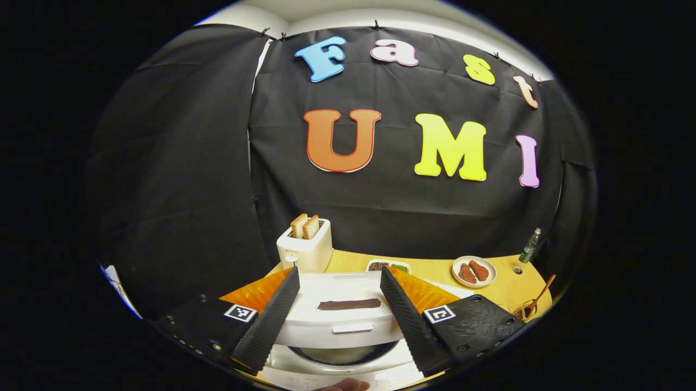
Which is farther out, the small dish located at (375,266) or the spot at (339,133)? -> the spot at (339,133)
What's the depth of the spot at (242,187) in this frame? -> 25.8 inches
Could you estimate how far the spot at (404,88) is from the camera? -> 22.1 inches
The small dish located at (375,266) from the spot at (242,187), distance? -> 25.8 inches
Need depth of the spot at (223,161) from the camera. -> 21.8 inches
